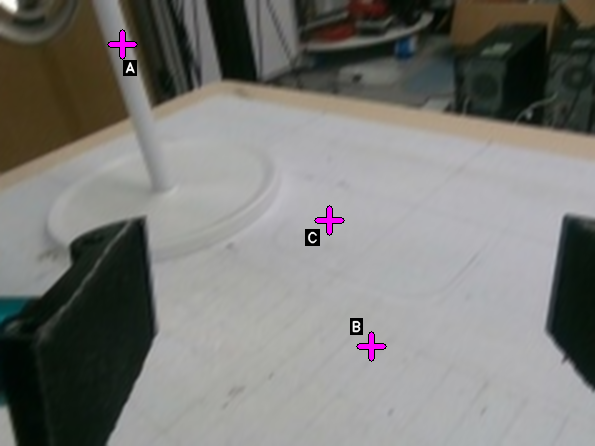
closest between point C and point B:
point B
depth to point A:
17.0 in
